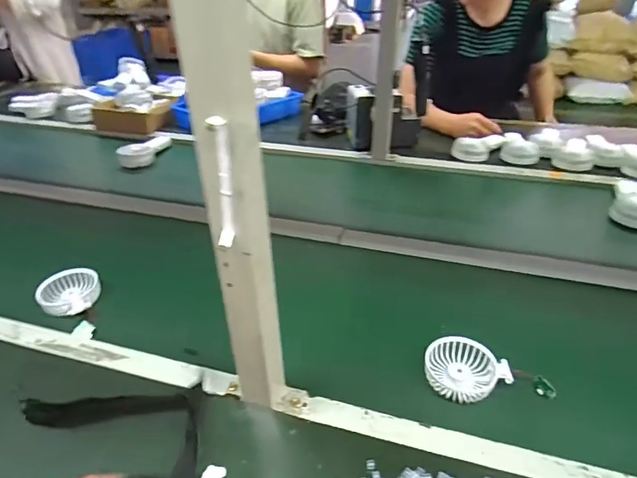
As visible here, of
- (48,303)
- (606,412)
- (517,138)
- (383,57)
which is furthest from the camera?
(517,138)

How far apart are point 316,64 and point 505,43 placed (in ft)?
2.082

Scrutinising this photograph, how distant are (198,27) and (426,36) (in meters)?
0.912

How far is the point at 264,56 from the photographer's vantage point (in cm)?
146.1

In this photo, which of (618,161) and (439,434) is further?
(618,161)

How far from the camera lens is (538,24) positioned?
1.281 metres

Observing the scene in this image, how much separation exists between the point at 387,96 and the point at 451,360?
27.04 inches

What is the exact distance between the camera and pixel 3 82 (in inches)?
70.95

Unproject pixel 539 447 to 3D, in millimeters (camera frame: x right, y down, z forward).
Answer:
(450, 424, 910)

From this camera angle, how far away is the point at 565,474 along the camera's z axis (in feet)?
1.519

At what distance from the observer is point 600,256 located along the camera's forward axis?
103.0 cm

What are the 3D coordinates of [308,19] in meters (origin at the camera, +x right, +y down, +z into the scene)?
(-0.036, -0.752, 1.534)

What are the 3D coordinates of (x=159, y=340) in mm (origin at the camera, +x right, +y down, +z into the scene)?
(-240, 152, 675)

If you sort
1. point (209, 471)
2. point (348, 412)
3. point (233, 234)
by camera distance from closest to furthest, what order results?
point (233, 234)
point (209, 471)
point (348, 412)

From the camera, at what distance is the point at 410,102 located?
118.5 cm

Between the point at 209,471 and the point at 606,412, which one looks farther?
the point at 606,412

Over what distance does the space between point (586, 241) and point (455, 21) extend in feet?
2.466

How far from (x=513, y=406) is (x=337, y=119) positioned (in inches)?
34.47

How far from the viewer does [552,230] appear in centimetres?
112.3

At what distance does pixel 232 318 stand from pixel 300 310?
1.506 ft

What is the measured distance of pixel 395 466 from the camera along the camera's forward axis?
0.469 m

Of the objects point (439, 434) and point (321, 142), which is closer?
point (439, 434)

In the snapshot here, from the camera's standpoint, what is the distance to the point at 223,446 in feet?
1.630
